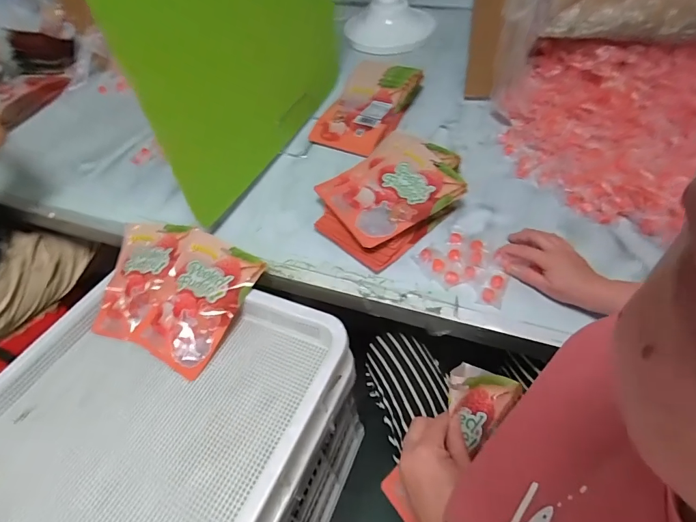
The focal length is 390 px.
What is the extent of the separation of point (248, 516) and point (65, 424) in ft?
1.203

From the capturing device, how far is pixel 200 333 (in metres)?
0.617

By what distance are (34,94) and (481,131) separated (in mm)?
1133

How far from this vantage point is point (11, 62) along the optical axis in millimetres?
1186

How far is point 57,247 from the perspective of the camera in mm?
897

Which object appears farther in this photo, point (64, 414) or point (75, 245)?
point (75, 245)

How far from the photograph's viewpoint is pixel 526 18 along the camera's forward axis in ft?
2.515

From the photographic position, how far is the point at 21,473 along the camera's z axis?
21.94 inches

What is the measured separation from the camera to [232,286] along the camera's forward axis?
633mm

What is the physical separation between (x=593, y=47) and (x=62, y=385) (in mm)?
1116

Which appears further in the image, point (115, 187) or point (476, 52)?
point (115, 187)

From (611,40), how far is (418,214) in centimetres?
50.3

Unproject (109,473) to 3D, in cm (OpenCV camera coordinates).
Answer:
(-34.6, 30.9, 57.3)

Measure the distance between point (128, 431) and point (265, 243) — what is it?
362 millimetres

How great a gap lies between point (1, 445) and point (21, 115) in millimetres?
868

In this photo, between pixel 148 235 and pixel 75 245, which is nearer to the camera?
pixel 148 235

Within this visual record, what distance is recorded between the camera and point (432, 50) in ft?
3.455

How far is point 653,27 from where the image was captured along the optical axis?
0.714 metres

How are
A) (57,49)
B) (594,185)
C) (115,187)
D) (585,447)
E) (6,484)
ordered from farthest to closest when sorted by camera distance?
(57,49) → (115,187) → (594,185) → (6,484) → (585,447)

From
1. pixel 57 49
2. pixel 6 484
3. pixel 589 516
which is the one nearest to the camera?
pixel 589 516

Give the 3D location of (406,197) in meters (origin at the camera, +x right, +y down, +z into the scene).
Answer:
(0.105, -0.113, 0.703)

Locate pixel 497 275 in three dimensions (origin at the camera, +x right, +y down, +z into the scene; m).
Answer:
(0.235, 0.023, 0.621)

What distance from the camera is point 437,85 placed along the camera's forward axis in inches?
38.63
